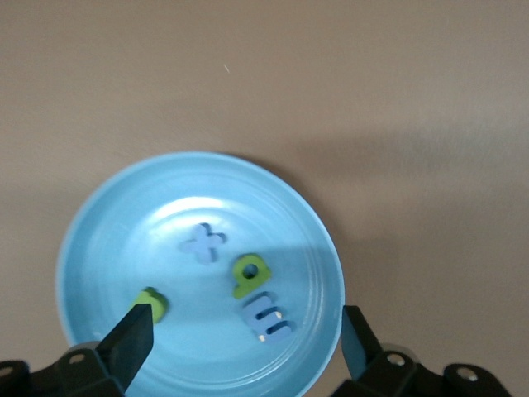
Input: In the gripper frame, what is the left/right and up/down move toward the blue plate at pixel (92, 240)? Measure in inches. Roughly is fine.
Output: 5 in left, 1 in up.
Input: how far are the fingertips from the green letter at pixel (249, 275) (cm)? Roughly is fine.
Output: Around 7 cm.
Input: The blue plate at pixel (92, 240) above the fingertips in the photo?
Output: Yes.
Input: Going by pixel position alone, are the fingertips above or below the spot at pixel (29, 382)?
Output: Above.
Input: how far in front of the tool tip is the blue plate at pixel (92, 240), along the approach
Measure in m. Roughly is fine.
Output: Around 0.07 m.
